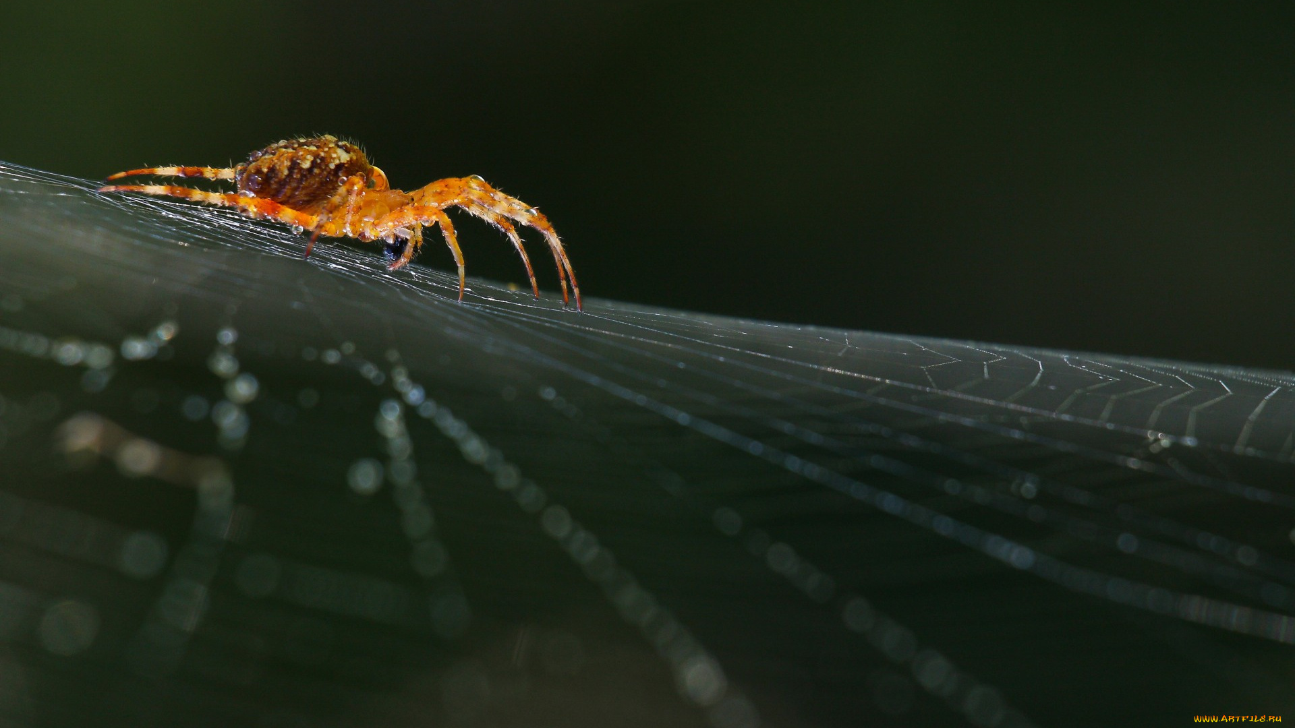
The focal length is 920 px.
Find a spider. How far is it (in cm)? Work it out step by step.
Position in the image: (359, 201)
Edge pixels: (110, 178), (557, 236)
Apparent span = sqrt((557 - 110)^2 + (236 - 178)^2) = 451 px
True span: about 2.5 cm
Depth = focal length * true span / apparent span = 920 * 2.5 / 451 = 5.1 cm
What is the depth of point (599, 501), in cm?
2.5
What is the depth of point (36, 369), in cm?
2.2
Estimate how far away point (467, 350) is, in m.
0.032
